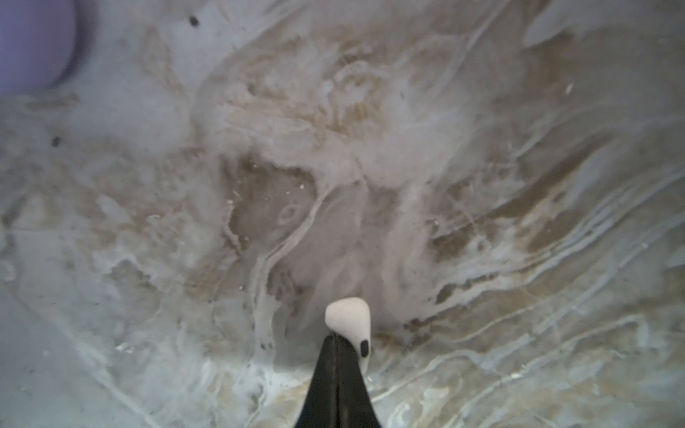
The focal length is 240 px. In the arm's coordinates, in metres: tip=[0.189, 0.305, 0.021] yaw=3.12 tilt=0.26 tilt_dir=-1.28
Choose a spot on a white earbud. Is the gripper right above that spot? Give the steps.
White earbud: pixel (348, 312)
Spot straight below the gripper: (335, 340)
Gap right in the picture ≈ 0.005 m
Gap up in the picture ≈ 0.013 m
Picture right, in the arm's axes = (cos(yaw), sin(yaw)) = (cos(3.12), sin(3.12)) = (-1.000, 0.022)
Picture up, in the arm's axes = (-sin(yaw), cos(yaw)) = (-0.022, -1.000)
Move = gap right × picture right + gap up × picture up = 0.005 × (-1.000, 0.022) + 0.013 × (-0.022, -1.000) = (-0.005, -0.013) m
Target = tip + move = (0.189, 0.305) + (-0.005, -0.013) = (0.184, 0.292) m
Length of the move = √((-0.005)² + (-0.013)²) = 0.014 m
Lined up (within 0.02 m)? 0.014 < 0.02, so yes
